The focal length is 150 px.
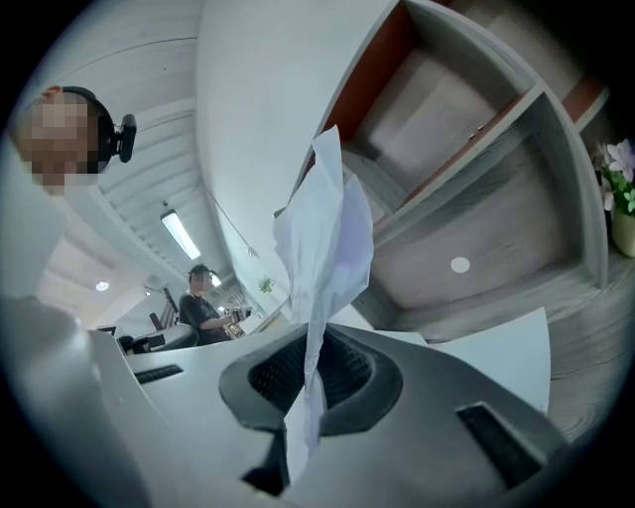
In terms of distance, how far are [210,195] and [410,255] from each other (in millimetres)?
2159

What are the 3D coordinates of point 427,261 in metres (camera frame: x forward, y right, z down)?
(0.359, 0.305, 0.027)

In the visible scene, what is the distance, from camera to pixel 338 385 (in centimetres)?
7.9

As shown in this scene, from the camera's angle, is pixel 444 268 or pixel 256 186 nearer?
pixel 444 268

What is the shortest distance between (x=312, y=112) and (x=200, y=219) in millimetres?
2593

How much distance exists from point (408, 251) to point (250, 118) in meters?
0.825

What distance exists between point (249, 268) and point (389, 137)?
219.3 centimetres

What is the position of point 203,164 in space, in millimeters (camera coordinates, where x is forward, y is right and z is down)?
(1257, -1217, -945)

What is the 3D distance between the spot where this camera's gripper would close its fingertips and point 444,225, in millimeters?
370

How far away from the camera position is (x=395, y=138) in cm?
26.2

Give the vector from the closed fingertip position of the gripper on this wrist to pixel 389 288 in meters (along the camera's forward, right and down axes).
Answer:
(0.401, 0.273, 0.081)

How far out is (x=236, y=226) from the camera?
4.740 ft

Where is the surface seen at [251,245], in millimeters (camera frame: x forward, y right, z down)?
(1423, -648, -60)

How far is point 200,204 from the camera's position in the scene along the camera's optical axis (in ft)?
6.191

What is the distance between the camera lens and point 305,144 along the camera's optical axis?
42.8 cm

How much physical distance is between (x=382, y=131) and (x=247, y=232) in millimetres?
1288

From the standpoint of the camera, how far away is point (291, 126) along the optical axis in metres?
0.419

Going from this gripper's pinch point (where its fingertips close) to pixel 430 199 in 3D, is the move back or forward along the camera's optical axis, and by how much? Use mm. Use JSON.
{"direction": "forward", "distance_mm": 166}

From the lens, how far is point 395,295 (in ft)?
1.647

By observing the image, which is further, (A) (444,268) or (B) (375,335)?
(A) (444,268)

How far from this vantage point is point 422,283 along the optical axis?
40.1 centimetres

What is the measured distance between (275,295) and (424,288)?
1381mm

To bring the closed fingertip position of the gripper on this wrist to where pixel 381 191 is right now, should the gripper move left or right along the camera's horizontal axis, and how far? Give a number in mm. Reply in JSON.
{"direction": "right", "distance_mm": 129}

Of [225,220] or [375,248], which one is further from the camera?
[225,220]

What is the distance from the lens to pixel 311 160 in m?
0.301

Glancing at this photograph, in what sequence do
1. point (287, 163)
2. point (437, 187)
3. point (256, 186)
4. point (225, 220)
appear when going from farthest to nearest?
point (225, 220), point (256, 186), point (287, 163), point (437, 187)

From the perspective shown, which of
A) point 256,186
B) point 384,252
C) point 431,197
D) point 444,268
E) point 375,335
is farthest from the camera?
point 256,186
